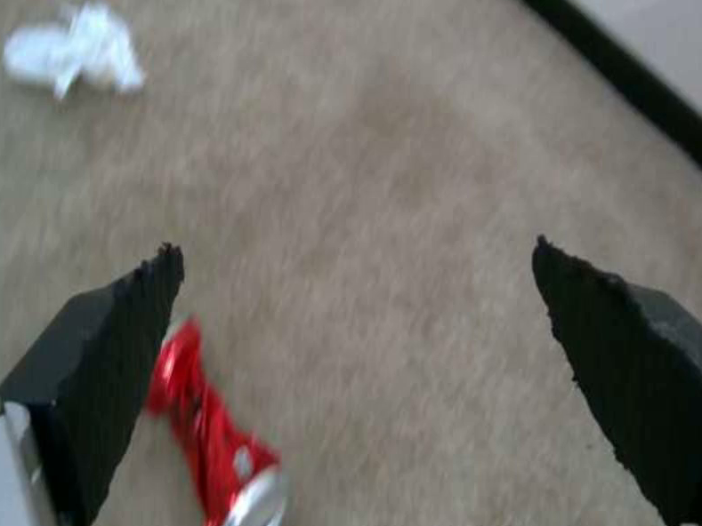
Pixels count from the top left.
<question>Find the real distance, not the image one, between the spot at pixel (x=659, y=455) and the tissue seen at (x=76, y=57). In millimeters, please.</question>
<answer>I'd say 434 millimeters.</answer>
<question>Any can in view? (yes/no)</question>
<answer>Yes</answer>
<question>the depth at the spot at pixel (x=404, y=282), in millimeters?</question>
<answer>421 millimeters.</answer>
